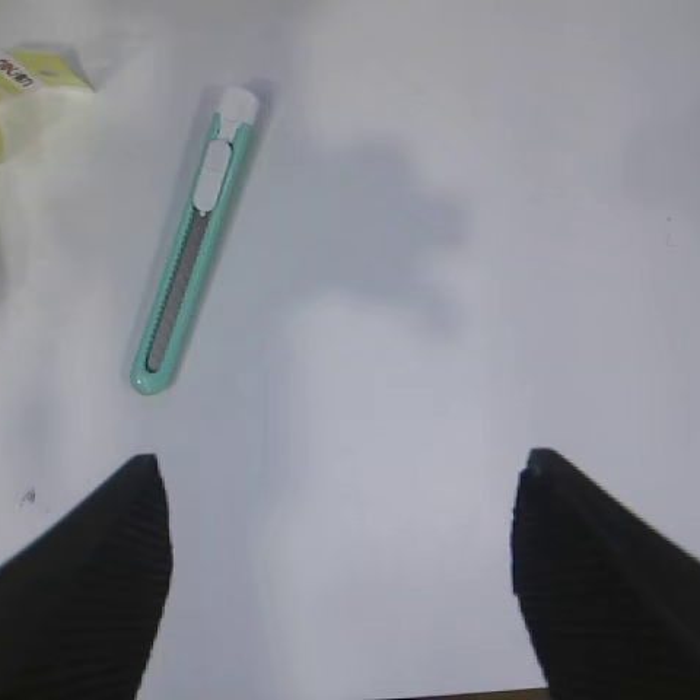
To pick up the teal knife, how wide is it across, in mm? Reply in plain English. About 18 mm, judging by the image.
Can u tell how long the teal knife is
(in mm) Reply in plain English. I make the teal knife about 126 mm.
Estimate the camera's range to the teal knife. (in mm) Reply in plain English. Around 284 mm.
